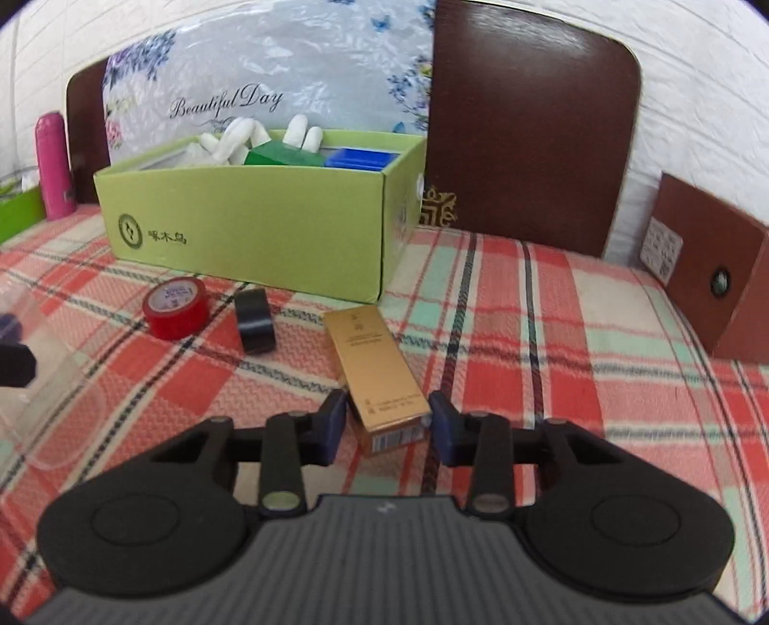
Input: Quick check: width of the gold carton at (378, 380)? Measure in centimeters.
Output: 3.0 centimeters
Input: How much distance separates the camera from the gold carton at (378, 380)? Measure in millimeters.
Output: 156 millimeters
